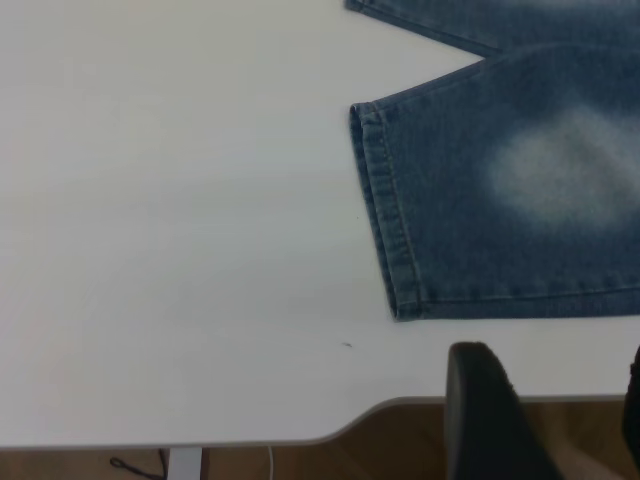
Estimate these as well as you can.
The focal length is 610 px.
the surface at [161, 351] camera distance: 42 cm.
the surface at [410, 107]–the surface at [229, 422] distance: 29 cm.
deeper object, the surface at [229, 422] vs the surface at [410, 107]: The surface at [410, 107].
